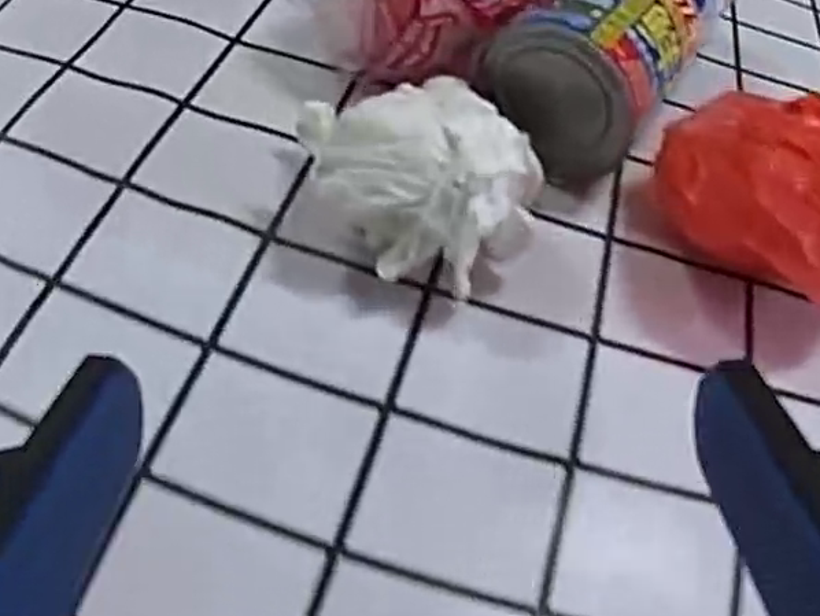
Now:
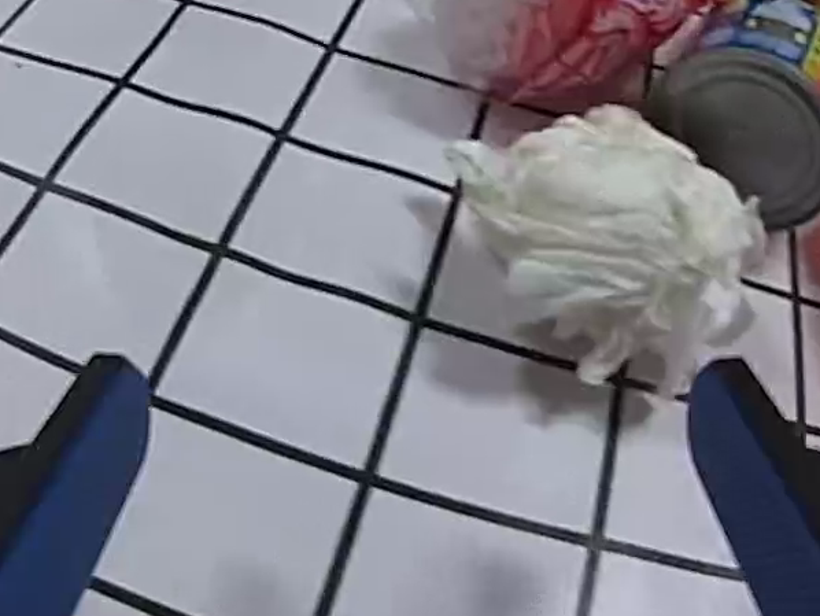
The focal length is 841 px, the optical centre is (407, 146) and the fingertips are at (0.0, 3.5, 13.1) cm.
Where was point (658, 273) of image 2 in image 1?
[432, 186]
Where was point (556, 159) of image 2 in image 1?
[370, 107]
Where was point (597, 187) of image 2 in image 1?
[386, 121]
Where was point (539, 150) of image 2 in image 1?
[367, 104]
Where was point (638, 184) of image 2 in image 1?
[422, 120]
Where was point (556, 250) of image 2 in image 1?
[352, 168]
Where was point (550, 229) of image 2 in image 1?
[348, 153]
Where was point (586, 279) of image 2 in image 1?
[373, 190]
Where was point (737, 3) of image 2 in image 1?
out of view
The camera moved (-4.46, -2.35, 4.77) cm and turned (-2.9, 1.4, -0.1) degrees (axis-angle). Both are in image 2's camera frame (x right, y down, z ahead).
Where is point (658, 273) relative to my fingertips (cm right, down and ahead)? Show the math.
Match in image 1: (432, 186)
Lens distortion: small
With the camera's turn undone = (432, 186) rotated by (2.9, -1.4, 0.1) degrees = (411, 143)
Shift in x = 411 - 658 = -247 px
Pixels from centre = 411 - 407 = 4 px
Depth = (focal length × move right - pixels from centre × move ahead) / shift = (841 × (-4.46) - 4 × 4.77) / (-247) = (-3750.86 - 19.08) / (-247) = -3769.94 / (-247) = 15.3 cm
Right of the camera ≈ 4.8 cm
Down from the camera ≈ 2.4 cm
From the fingertips = (right, down, depth) - fingertips = (4.8, 2.4, 15.3) - (0.0, 3.5, 13.1) = (4.8, -1.1, 2.2) cm
Would the fingertips close on that exact spot? no
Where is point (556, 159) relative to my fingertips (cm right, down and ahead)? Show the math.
Match in image 1: (370, 107)
Lens distortion: small
With the camera's turn undone = (370, 107) rotated by (2.9, -1.4, 0.1) degrees = (349, 64)
Shift in x = 349 - 556 = -207 px
Pixels from centre = 349 - 407 = -58 px
Depth = (focal length × move right - pixels from centre × move ahead) / shift = (841 × (-4.46) - (-58) × 4.77) / (-207) = (-3750.86 - (-276.66)) / (-207) = -3474.2 / (-207) = 16.8 cm
Right of the camera = (x - centre x) × depth / focal length = (556 - 407) × 16.8 / 841 = 3.0 cm
Down from the camera = (y - centre y) × depth / focal length = (159 - 146) × 16.8 / 841 = 0.3 cm
From the fingertips = (right, down, depth) - fingertips = (3.0, 0.3, 16.8) - (0.0, 3.5, 13.1) = (3.0, -3.2, 3.7) cm
Would the fingertips close on that exact spot? no
